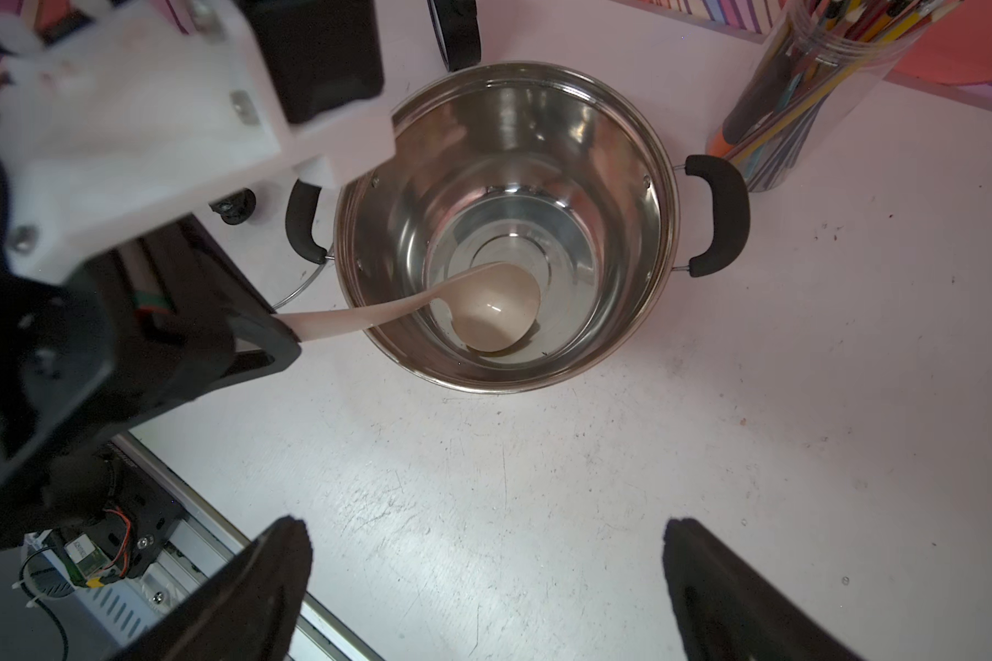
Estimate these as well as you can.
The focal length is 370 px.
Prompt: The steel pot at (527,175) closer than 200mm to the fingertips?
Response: no

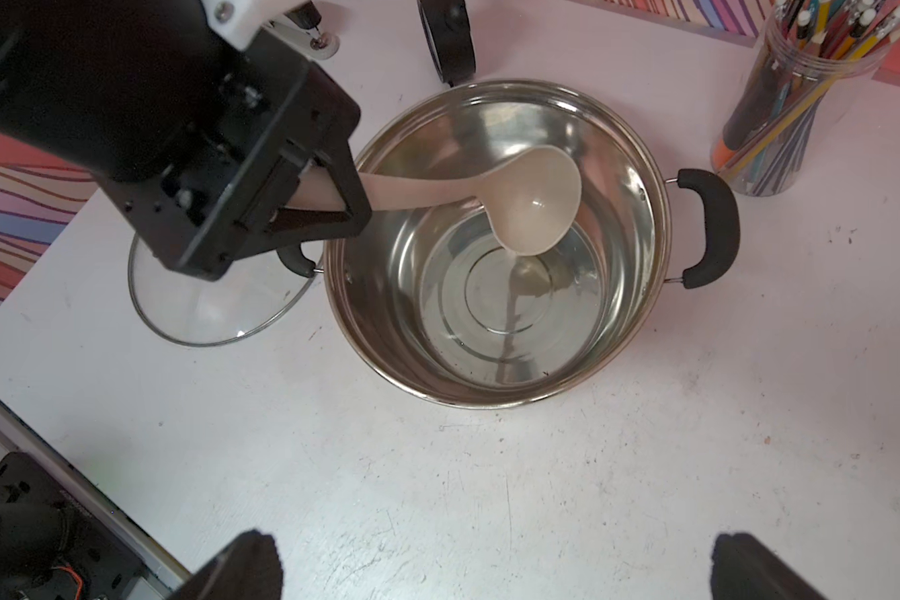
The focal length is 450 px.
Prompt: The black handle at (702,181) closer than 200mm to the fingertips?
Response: no

